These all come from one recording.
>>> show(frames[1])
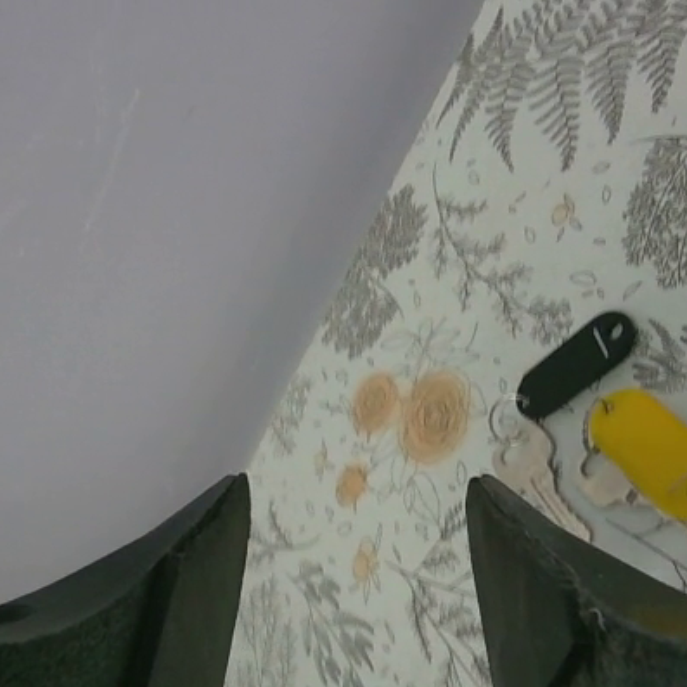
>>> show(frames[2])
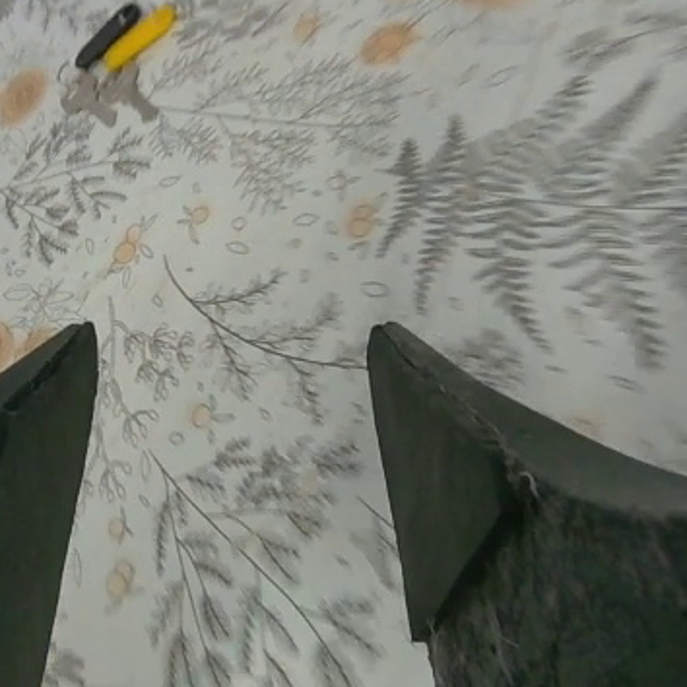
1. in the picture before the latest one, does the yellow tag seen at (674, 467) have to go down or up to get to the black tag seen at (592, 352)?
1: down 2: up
2: up
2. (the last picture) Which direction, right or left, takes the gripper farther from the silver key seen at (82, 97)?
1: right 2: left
1: right
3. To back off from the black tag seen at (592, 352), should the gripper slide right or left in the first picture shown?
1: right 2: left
2: left
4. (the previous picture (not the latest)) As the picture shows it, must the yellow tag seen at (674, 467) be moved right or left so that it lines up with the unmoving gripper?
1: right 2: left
2: left
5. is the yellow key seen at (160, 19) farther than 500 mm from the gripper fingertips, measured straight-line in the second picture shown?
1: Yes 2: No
2: No
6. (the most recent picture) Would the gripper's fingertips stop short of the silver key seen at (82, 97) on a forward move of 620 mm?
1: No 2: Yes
1: No
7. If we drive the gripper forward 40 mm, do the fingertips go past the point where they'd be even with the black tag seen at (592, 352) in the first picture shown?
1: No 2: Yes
1: No
